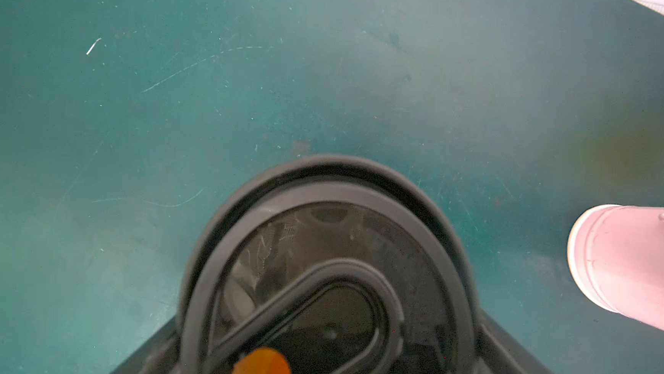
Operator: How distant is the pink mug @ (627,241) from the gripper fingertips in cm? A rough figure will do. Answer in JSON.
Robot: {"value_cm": 26}
